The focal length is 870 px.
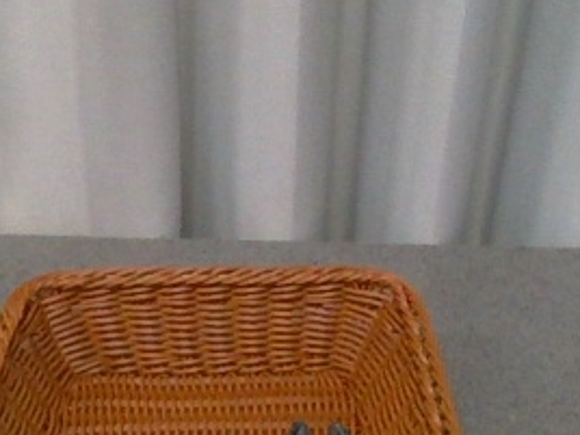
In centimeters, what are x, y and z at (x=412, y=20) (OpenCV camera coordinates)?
(8.8, -14.4, 64.7)

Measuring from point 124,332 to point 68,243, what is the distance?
7.69 inches

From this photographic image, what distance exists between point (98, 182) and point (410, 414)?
1.096 ft

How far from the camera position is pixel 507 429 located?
516 mm

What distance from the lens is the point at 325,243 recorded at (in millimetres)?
720

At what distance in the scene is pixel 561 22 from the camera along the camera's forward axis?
0.659m

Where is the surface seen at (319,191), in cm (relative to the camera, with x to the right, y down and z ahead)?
(2.3, -2.1, 70.7)

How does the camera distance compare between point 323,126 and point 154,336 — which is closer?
point 154,336

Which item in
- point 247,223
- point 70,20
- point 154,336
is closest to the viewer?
point 154,336

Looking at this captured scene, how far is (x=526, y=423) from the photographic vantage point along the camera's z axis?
1.709 ft

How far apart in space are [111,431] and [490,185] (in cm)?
39.2

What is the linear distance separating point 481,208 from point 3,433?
1.473 feet

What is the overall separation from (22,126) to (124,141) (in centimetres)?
8.0

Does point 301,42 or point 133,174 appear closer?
point 301,42

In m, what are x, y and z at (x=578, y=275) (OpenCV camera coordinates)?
(0.220, 0.045, 0.678)

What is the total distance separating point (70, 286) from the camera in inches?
20.21

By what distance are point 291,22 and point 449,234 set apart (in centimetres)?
22.1

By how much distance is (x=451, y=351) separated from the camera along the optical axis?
1.910ft

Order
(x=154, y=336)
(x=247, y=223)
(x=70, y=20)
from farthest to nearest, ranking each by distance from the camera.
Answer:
(x=247, y=223) → (x=70, y=20) → (x=154, y=336)

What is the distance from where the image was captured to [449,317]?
24.45 inches

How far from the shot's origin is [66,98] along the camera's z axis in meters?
0.638

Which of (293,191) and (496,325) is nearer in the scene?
(496,325)

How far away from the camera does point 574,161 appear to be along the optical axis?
27.25 inches
